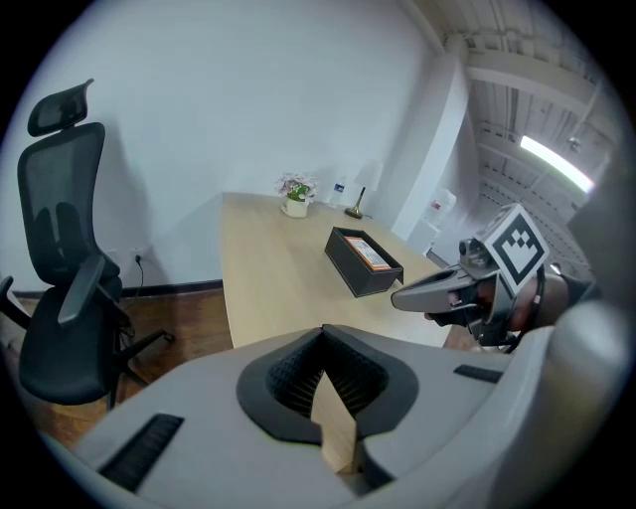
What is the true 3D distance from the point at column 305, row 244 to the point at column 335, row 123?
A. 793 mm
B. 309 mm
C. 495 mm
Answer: A. 793 mm
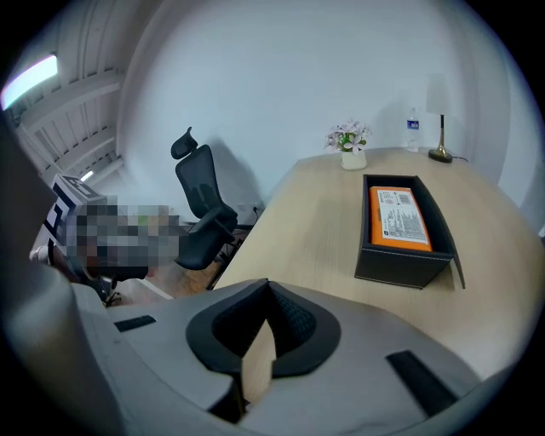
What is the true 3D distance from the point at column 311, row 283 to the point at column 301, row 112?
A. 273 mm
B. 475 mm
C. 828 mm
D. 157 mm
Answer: C. 828 mm
